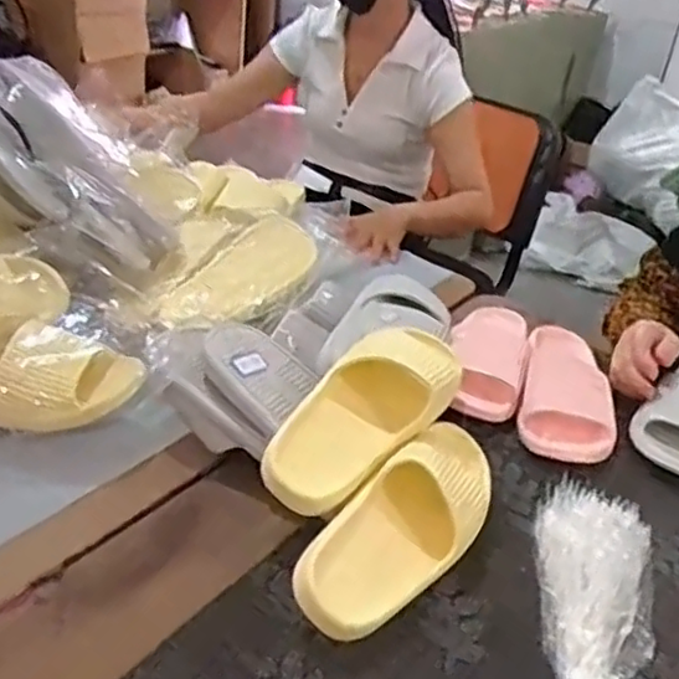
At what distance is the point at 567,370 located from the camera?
3.051 feet

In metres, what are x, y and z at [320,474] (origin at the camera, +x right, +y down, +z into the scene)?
(-0.016, 0.114, 0.681)

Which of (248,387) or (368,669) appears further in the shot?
(248,387)

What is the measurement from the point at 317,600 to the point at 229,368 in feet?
0.82

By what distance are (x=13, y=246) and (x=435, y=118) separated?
878 mm

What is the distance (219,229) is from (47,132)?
24.4cm

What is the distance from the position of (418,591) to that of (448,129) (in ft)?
3.33

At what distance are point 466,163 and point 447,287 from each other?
45.0 centimetres

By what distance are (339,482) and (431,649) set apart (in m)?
0.15

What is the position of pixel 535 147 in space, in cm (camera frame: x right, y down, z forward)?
(40.0, -39.3, 163.6)

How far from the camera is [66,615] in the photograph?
0.61 metres

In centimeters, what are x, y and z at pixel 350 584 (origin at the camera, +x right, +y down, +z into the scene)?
(0.8, 18.4, 60.8)

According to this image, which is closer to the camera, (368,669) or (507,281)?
(368,669)

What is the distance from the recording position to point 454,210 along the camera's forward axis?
139.3cm

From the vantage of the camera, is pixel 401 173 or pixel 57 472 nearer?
pixel 57 472

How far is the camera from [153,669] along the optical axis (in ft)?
1.90

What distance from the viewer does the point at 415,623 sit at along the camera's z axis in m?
0.64

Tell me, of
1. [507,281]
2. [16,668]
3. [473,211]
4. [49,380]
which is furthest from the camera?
[507,281]

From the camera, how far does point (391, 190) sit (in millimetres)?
1563

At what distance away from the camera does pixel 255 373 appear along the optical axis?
764 mm

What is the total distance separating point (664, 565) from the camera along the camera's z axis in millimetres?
744

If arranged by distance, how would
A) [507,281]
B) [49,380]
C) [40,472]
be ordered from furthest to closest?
[507,281] → [40,472] → [49,380]

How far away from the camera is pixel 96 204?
2.784 ft
